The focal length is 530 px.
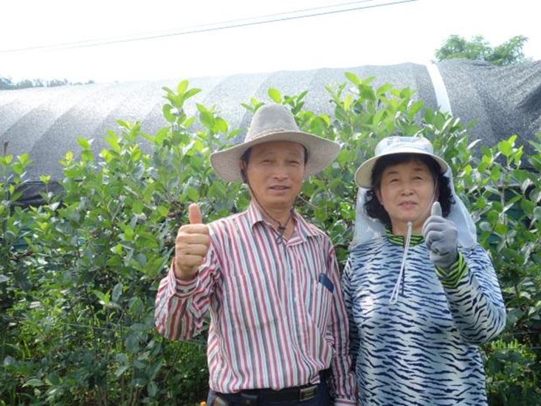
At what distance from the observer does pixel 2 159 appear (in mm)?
3822

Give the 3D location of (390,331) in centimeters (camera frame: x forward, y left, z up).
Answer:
(181, -41, -44)

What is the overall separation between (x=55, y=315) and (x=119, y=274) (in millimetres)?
776

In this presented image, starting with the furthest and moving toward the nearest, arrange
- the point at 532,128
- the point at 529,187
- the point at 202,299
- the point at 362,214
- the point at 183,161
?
the point at 532,128 → the point at 529,187 → the point at 183,161 → the point at 362,214 → the point at 202,299

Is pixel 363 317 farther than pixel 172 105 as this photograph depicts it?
No

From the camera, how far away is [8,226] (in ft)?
11.8

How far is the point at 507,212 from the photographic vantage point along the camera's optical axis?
4785 millimetres

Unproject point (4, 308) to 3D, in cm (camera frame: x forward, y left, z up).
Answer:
(381, 191, -76)

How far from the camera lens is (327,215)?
8.77 ft

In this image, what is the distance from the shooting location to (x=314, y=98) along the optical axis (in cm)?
714

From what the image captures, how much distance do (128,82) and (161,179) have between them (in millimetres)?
7635

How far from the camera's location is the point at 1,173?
3.96 meters

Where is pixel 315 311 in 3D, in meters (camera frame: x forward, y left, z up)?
(1.82, -0.16, -0.38)

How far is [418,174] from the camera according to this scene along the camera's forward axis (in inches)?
74.0

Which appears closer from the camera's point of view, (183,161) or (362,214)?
(362,214)

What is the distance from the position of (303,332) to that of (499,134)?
5.30m

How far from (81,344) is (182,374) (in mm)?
688

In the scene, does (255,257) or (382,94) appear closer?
(255,257)

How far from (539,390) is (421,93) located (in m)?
4.91

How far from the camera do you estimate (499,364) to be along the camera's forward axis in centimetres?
249

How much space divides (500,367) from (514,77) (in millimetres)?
5307

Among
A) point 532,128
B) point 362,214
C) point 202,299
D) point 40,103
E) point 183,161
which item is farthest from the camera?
point 40,103

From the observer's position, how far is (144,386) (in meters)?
2.79
